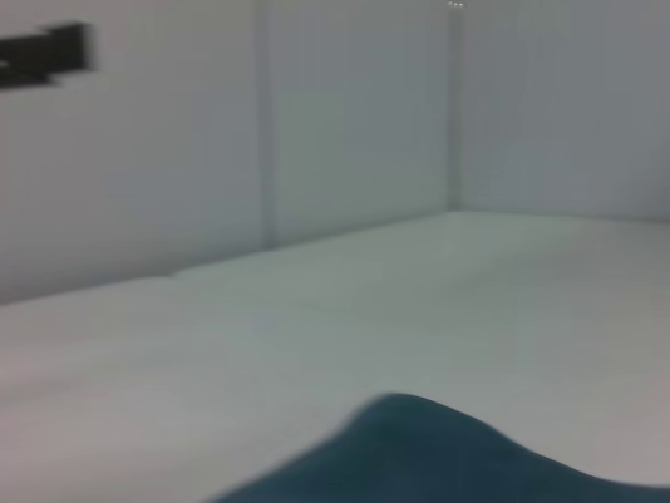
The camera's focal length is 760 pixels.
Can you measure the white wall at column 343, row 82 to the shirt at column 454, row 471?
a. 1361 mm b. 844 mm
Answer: b. 844 mm
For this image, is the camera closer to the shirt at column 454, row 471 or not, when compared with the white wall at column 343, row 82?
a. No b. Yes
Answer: b. Yes
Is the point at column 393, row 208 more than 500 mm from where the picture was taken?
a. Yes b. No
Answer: a. Yes
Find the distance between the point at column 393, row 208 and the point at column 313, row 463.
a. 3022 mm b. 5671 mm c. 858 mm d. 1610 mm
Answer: c. 858 mm
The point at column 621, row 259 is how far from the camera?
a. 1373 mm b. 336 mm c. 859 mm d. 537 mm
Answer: c. 859 mm
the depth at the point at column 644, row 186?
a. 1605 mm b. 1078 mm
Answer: b. 1078 mm
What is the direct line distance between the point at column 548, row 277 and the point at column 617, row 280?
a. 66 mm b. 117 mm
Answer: a. 66 mm
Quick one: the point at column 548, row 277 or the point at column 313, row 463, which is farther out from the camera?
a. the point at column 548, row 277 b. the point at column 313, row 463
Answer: a. the point at column 548, row 277
